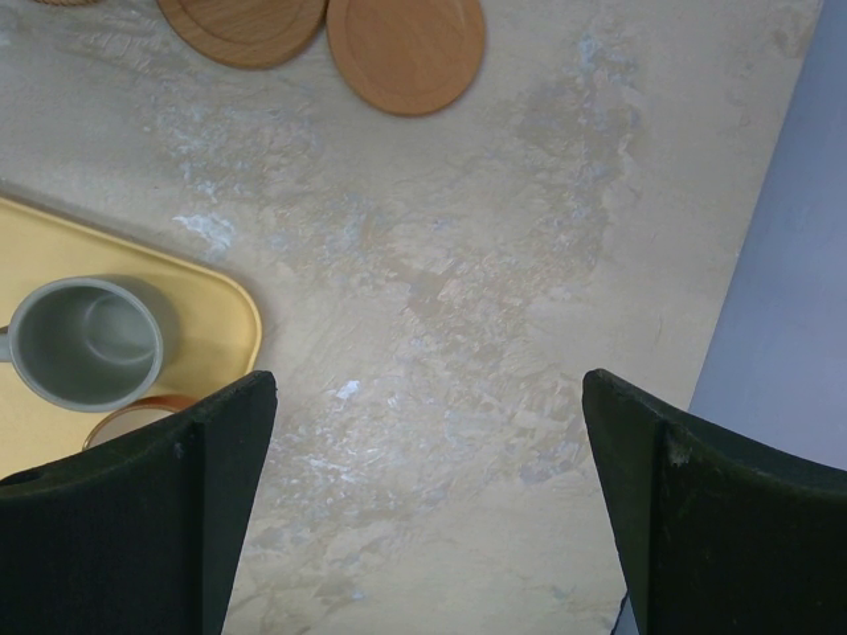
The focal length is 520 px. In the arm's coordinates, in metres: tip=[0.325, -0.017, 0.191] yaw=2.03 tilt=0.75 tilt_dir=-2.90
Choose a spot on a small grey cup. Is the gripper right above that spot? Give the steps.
Small grey cup: at (86, 341)
Going straight down, the gripper lands at: (374, 304)
Offset right in the image ~ -0.161 m
Offset up in the image ~ -0.014 m
Image right, in the arm's axes = (cos(yaw), sin(yaw)) = (cos(2.03), sin(2.03)) = (-0.443, 0.896)
Image up, in the arm's axes = (-sin(yaw), cos(yaw)) = (-0.896, -0.443)
Move = offset right * image right + offset up * image up = -0.161 * (-0.443, 0.896) + (-0.014) * (-0.896, -0.443) = (0.084, -0.138) m
Target = tip + move = (0.325, -0.017) + (0.084, -0.138) = (0.409, -0.155) m
Distance to move = sqrt(0.084**2 + (-0.138)**2) = 0.162 m
Lined up (within 0.02 m)? 0.162 >= 0.02, so no
